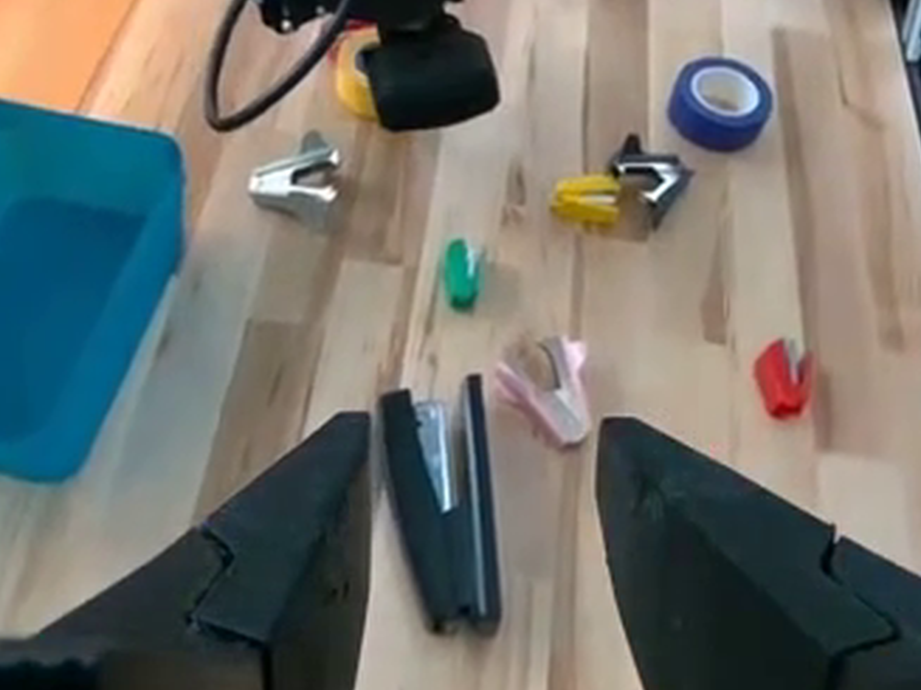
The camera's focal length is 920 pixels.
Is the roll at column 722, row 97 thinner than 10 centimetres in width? Yes.
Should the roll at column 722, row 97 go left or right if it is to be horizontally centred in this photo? Left.
